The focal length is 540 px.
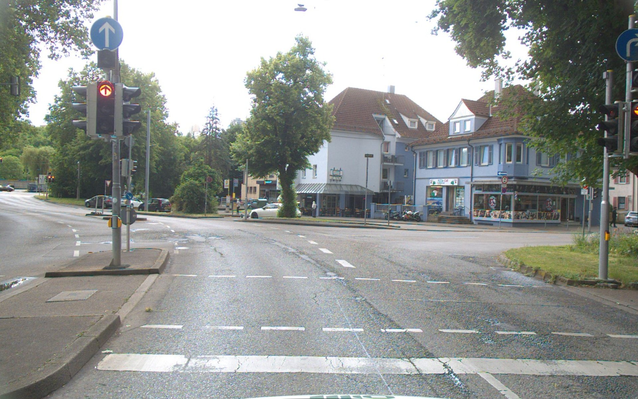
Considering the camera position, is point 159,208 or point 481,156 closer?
point 481,156

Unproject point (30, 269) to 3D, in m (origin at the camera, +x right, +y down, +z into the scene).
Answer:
(-6.01, 1.43, 10.98)

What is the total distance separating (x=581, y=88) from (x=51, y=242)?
16671 mm

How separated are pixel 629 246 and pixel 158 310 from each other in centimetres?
1805

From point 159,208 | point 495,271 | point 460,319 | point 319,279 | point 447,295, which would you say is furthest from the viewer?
point 159,208

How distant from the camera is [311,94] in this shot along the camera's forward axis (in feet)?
118

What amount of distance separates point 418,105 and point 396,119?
5.97m

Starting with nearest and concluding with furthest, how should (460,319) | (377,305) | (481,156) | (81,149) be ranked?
(460,319), (377,305), (481,156), (81,149)

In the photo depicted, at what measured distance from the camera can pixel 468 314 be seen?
7442mm

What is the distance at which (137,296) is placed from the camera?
25.6 feet

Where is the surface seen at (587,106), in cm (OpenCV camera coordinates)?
(811, -262, 1651)

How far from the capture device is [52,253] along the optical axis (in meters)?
13.8

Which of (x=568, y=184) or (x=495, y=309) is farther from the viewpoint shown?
(x=568, y=184)

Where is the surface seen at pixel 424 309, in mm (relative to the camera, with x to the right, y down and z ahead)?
(1408, 1510, 7498)

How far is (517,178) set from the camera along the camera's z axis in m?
43.7

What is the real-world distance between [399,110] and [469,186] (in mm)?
18741

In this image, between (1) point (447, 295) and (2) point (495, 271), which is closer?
(1) point (447, 295)

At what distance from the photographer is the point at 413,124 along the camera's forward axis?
6317 cm

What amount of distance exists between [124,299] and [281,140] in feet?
95.1

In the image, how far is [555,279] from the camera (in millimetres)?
11067

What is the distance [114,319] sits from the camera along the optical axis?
5946mm

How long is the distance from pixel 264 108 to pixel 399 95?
3478cm

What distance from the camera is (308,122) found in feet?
117
